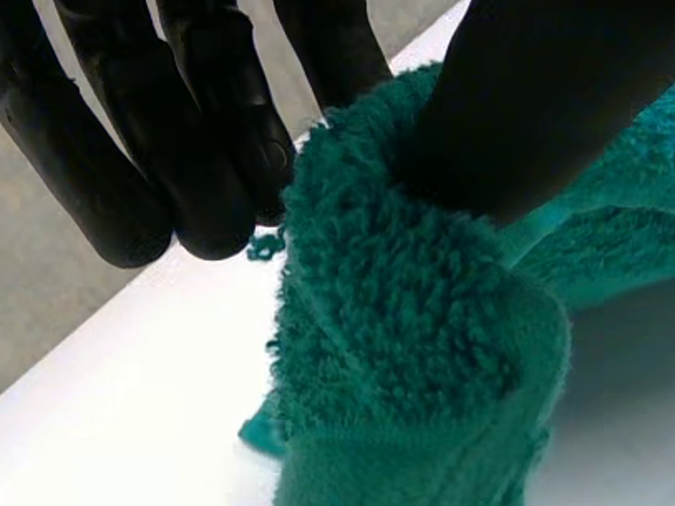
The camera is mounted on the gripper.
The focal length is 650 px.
Which sits closer to the camera, the spot at <98, 321> or the spot at <196, 476>, in this frame? The spot at <196, 476>
So how far away from us is the spot at <93, 457> in this picture? No need to be exact. Approximately 489 millimetres
Find the distance between the spot at <57, 389> and the camera. No need to be exact. Approximately 621 millimetres
For the log: distance between the spot at <93, 457> and the spot at <57, 389>? No need to be exact. Approximately 160 millimetres
Range to the spot at <659, 410>? No need to be exact. Approximately 276 millimetres
Is the spot at <594, 365> less than 160 millimetres out from the lens? Yes or no? No
Camera-to-spot at <50, 481> range? No need to be exact. Approximately 495 millimetres
